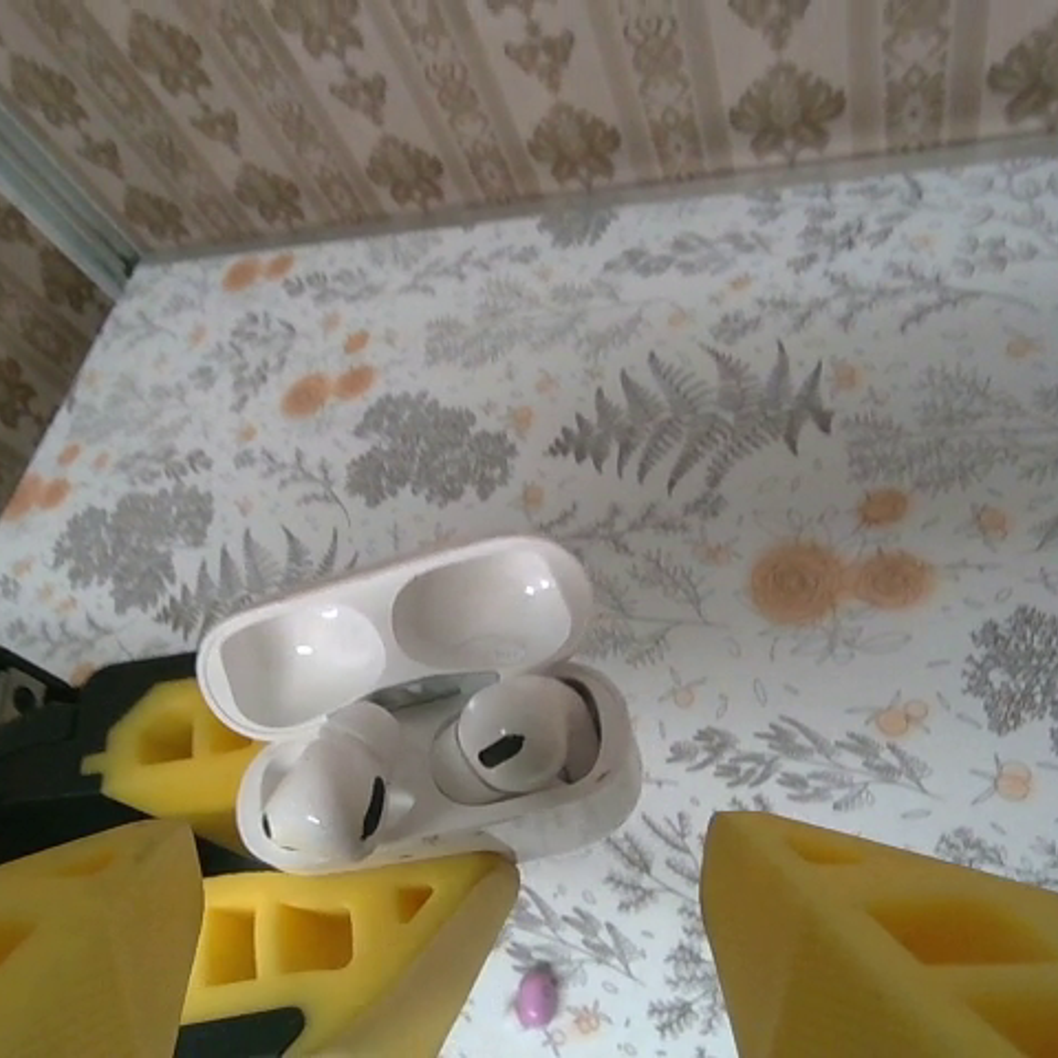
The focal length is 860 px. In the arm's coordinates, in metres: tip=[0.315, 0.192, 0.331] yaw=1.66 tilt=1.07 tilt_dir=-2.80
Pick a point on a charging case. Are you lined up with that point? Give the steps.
Charging case: at (435, 752)
Where the gripper would land if lowered vertically: (785, 1017)
Gap right in the image: about -0.011 m
Gap up in the image: about 0.019 m
Image right, in the arm's axes = (cos(yaw), sin(yaw)) = (cos(1.66), sin(1.66)) = (-0.089, 0.996)
Image up, in the arm's axes = (-sin(yaw), cos(yaw)) = (-0.996, -0.089)
Move = gap right * image right + gap up * image up = -0.011 * (-0.089, 0.996) + 0.019 * (-0.996, -0.089) = (-0.018, -0.013) m
Target = tip + move = (0.315, 0.192) + (-0.018, -0.013) = (0.297, 0.179) m
Length of the move = sqrt((-0.018)^2 + (-0.013)^2) = 0.022 m
Lined up (within 0.02 m)? 0.022 >= 0.02, so no
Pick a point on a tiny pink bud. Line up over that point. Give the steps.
Tiny pink bud: at (538, 999)
Where the gripper would land if lowered vertically: (785, 1017)
Gap right in the image: about -0.099 m
Gap up in the image: about 0.010 m
Image right, in the arm's axes = (cos(yaw), sin(yaw)) = (cos(1.66), sin(1.66)) = (-0.089, 0.996)
Image up, in the arm's axes = (-sin(yaw), cos(yaw)) = (-0.996, -0.089)
Move = gap right * image right + gap up * image up = -0.099 * (-0.089, 0.996) + 0.010 * (-0.996, -0.089) = (-0.001, -0.099) m
Target = tip + move = (0.315, 0.192) + (-0.001, -0.099) = (0.314, 0.093) m
Length of the move = sqrt((-0.001)^2 + (-0.099)^2) = 0.099 m
Lined up before moving (within 0.02 m)? 0.099 >= 0.02, so no
